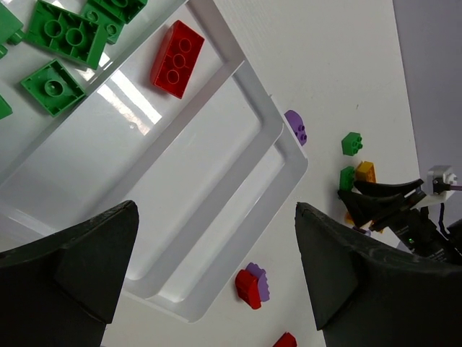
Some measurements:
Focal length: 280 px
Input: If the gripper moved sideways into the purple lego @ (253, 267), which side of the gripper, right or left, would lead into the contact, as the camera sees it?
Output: Right
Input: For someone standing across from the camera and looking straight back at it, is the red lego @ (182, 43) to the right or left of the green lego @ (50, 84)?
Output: Left
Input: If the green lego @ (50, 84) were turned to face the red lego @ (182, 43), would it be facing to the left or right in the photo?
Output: Right
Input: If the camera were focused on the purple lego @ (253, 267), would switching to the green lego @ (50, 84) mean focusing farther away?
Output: No
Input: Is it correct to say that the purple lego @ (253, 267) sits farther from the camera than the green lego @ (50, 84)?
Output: Yes
